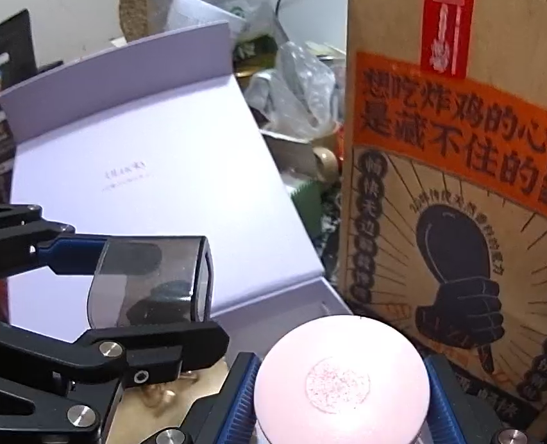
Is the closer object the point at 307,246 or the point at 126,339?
the point at 126,339

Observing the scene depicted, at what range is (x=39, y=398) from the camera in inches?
2.96

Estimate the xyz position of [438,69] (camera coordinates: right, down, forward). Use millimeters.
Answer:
(61, -60, 135)

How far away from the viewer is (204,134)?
314 millimetres

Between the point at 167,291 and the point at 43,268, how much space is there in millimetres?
171

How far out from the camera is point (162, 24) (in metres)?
0.537

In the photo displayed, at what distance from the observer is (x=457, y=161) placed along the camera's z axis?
14.7 centimetres

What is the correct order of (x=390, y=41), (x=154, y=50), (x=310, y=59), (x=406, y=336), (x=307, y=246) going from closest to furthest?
(x=390, y=41)
(x=406, y=336)
(x=307, y=246)
(x=154, y=50)
(x=310, y=59)

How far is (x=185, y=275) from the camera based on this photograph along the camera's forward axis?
144 mm

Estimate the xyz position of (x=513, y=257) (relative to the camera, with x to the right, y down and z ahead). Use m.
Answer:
(0.098, 0.013, 0.140)

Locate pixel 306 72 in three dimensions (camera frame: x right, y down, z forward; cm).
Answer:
(2.9, -15.6, 39.0)

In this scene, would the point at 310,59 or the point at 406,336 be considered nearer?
the point at 406,336

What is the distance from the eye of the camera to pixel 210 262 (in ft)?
0.529

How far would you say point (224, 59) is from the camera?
13.75 inches

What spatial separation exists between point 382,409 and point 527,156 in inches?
3.96

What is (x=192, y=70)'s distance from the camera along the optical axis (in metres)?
0.346

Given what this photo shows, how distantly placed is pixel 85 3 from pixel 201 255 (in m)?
0.694

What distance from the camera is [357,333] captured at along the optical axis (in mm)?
111

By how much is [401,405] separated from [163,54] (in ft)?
1.103

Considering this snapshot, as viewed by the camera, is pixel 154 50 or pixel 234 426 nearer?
pixel 234 426

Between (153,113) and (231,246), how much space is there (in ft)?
0.506

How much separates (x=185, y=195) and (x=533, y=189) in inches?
8.85

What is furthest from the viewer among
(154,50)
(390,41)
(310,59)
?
(310,59)
